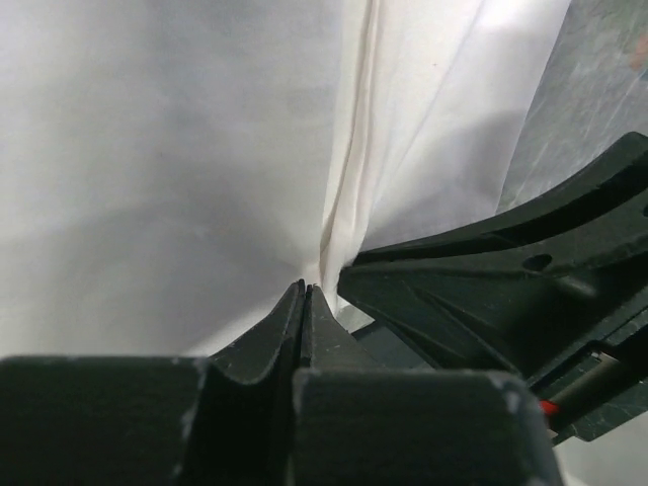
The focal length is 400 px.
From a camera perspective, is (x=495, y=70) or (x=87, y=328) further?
(x=495, y=70)

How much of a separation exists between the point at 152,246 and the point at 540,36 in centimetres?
20.1

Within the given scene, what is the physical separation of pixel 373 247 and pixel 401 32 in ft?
0.298

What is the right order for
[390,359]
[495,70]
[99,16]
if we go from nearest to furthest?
1. [99,16]
2. [495,70]
3. [390,359]

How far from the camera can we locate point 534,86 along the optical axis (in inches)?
8.25

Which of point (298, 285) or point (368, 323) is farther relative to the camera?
point (368, 323)

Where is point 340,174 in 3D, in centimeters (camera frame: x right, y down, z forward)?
(0.7, -2.7, 14.9)

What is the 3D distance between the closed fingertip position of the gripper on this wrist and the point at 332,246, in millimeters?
25

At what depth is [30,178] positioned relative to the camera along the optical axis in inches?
3.64

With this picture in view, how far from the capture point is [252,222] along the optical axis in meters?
0.137

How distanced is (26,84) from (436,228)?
0.182 meters

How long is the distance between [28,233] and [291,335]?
0.070 metres

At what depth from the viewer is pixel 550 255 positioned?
0.122 metres

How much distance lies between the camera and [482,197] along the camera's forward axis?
226 millimetres

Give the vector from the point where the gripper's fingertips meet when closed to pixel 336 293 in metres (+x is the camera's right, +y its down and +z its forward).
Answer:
(0.012, 0.003, 0.023)

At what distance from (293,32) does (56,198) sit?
0.255 feet

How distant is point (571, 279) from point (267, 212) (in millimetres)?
99

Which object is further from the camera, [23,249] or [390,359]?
[390,359]

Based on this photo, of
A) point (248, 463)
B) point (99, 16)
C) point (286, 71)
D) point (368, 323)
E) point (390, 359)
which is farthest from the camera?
point (390, 359)

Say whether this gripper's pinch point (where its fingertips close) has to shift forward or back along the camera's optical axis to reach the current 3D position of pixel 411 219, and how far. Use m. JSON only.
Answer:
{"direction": "forward", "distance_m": 0.046}

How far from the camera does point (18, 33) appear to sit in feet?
0.261

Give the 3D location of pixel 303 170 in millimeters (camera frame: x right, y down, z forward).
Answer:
(-7, -26, 138)

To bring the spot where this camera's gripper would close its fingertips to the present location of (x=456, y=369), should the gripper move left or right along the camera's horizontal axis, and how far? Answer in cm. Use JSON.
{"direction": "right", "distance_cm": 5.8}

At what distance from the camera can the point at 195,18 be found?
0.097 m

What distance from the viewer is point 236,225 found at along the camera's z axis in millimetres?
134

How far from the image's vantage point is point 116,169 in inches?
4.04

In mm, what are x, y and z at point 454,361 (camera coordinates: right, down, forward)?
(52, 46, 155)
